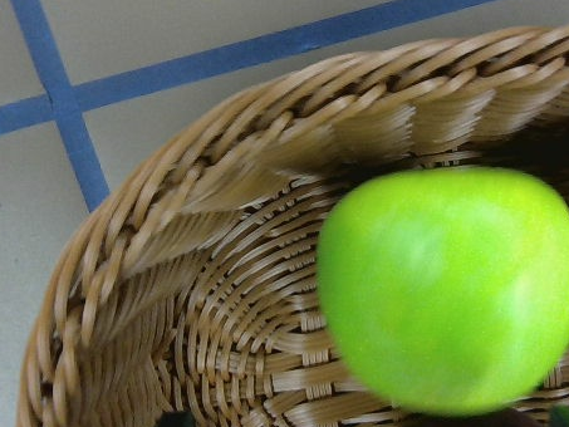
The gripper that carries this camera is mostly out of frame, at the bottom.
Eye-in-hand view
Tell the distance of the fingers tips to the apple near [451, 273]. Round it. Approx. 0.05 metres
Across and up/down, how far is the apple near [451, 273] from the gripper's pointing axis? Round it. Right by 0.03 metres / up by 0.04 metres
